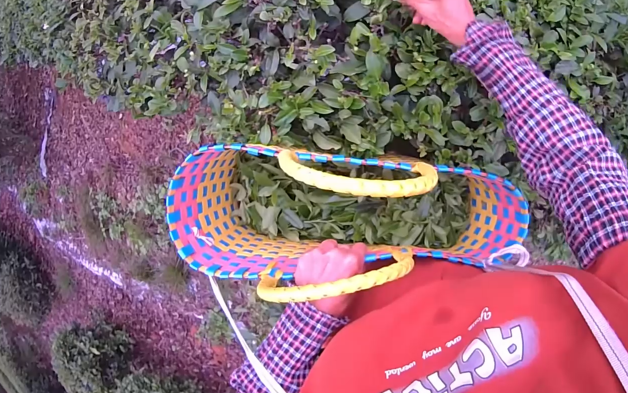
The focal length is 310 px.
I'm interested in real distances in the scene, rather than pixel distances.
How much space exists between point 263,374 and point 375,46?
0.43 m

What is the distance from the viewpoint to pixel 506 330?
0.17 meters

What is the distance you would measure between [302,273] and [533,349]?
0.842 ft

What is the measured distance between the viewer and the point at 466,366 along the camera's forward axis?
16.0 cm

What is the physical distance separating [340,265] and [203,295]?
1.53 metres

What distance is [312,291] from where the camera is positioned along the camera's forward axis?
23.9 centimetres

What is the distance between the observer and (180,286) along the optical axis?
59.74 inches

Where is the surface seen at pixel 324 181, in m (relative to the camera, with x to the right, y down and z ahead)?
(0.008, -0.011, 0.241)

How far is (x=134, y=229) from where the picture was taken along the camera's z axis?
5.485 ft

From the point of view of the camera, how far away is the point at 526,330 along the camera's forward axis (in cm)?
16.2

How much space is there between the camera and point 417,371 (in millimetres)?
189

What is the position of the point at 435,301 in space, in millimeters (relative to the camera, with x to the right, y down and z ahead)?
(102, 91, 240)

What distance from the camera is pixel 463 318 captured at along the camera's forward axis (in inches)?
8.20

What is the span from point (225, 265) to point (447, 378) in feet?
1.09

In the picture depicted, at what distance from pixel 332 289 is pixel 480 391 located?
0.14 meters

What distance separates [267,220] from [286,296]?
0.28m

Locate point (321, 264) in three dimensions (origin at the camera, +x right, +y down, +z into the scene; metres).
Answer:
(0.007, 0.077, 0.342)

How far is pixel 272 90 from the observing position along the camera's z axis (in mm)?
443
